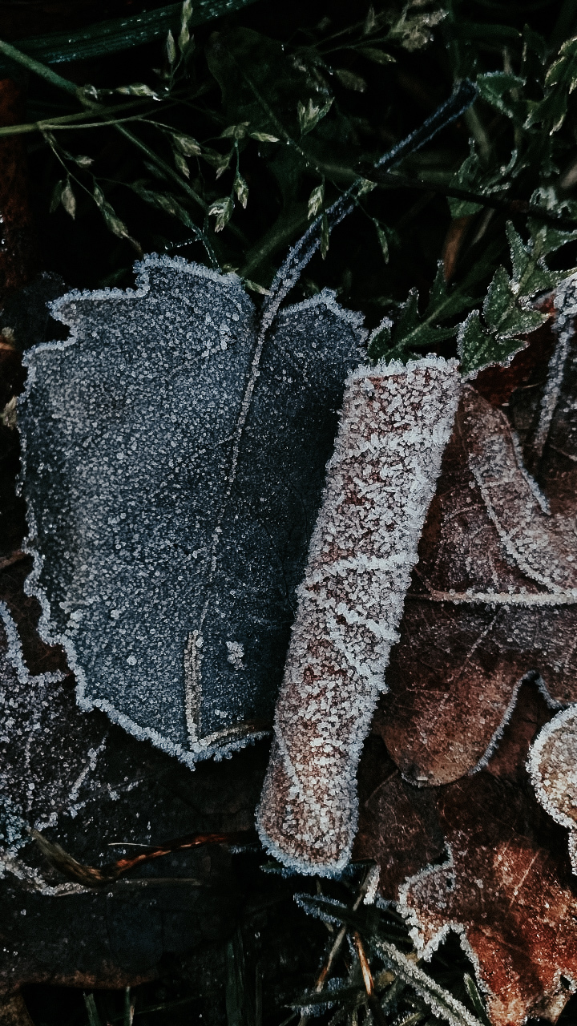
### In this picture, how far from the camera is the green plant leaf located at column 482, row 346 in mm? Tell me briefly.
I'd say 92mm.

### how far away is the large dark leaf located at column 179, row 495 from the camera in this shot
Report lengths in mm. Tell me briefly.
Around 98mm.

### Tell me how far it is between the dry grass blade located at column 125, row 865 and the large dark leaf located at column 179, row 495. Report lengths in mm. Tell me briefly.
Straight line: 47mm.

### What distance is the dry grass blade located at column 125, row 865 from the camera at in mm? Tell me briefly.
Somewhere near 103mm.

